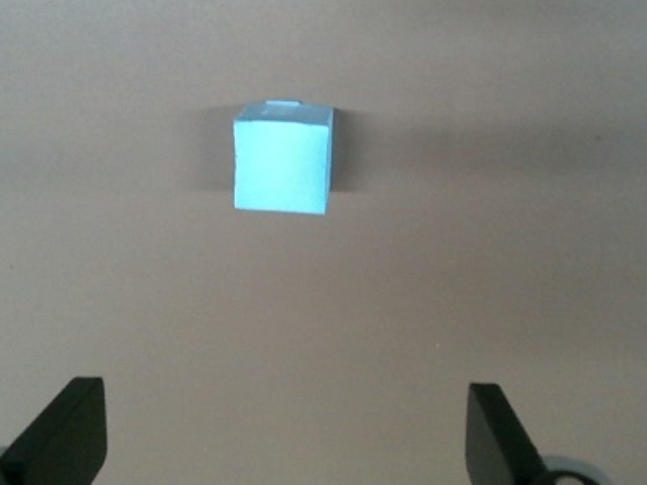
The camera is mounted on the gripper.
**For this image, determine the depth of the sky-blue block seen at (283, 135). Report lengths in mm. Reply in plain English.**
385 mm or so.

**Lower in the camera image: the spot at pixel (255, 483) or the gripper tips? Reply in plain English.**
The spot at pixel (255, 483) is lower in the camera image.

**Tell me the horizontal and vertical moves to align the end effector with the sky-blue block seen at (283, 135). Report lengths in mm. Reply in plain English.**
Move the gripper 16 mm to the left and 74 mm up.

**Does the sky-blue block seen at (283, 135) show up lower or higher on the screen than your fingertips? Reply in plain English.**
The sky-blue block seen at (283, 135) is higher in the image.

